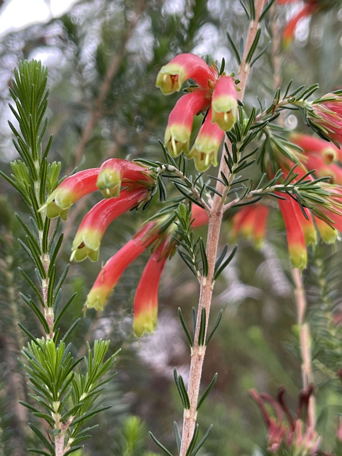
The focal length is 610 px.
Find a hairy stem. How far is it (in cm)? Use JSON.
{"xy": [211, 258], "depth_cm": 14.0}
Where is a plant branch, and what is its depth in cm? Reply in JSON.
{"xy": [304, 341], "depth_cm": 21.2}
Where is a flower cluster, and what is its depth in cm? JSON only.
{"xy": [96, 222], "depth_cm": 14.0}
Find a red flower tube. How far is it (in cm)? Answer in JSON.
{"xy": [149, 292], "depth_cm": 15.4}
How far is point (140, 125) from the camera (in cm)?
25.5
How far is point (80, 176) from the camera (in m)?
0.136
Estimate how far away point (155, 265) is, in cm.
15.2
